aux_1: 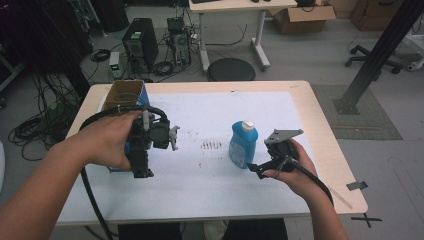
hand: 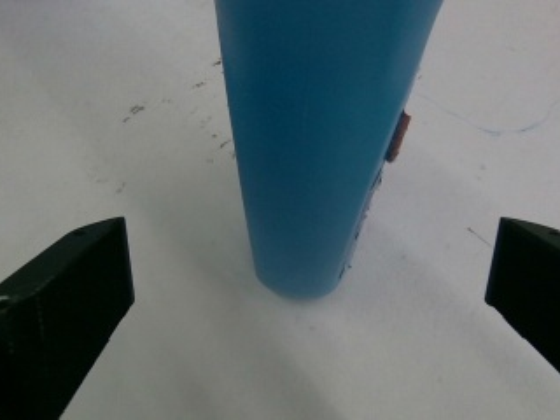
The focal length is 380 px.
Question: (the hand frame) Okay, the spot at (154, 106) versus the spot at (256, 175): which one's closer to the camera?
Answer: The spot at (256, 175).

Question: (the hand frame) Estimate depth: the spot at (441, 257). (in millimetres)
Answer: 192 millimeters.

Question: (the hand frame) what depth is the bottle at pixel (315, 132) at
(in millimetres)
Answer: 79 millimeters.

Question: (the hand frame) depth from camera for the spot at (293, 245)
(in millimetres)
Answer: 124 millimeters.

